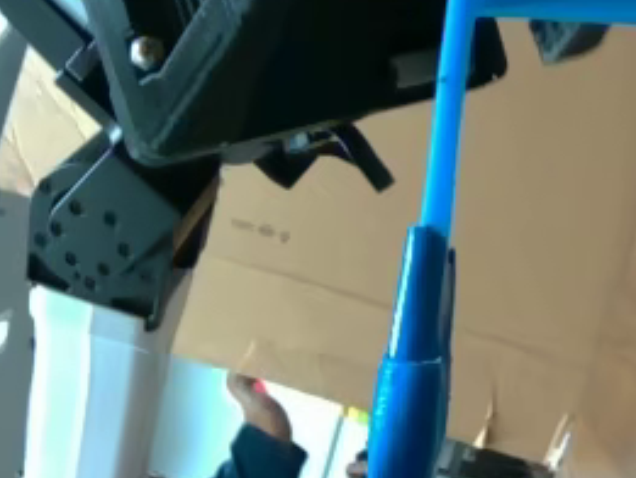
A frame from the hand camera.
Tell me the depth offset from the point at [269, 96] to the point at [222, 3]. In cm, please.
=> around -5.5 centimetres
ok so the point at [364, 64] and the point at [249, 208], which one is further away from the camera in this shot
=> the point at [249, 208]
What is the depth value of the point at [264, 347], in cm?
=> around 107.7 centimetres
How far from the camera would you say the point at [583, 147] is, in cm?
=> around 100.7 centimetres
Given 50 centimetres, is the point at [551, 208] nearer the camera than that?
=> no
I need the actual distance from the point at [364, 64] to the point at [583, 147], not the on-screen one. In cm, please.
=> around 85.5 centimetres
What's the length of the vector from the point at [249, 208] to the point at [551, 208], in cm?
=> around 39.8 centimetres
